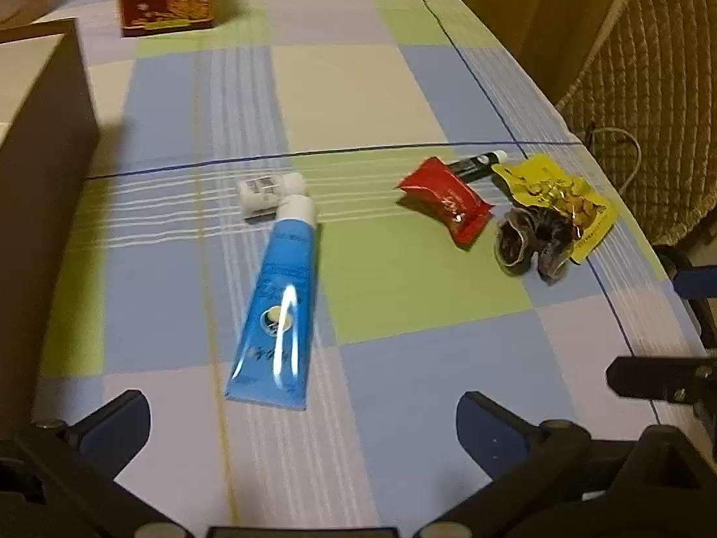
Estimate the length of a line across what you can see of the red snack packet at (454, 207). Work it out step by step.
Physical span ~ 6.8 cm
Endpoints: (415, 170), (480, 231)
Span in the image = sqrt((480 - 415)**2 + (231 - 170)**2) = 89 px
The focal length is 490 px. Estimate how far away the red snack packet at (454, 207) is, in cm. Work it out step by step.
Distance from the camera = focal length * physical span / span in the image = 490 * 6.8 / 89 = 37.4 cm
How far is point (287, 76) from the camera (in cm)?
46.1
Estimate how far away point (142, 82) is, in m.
0.444
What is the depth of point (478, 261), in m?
0.350
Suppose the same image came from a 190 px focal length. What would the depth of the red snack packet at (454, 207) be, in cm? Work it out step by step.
Distance from the camera = focal length * physical span / span in the image = 190 * 6.8 / 89 = 14.5 cm
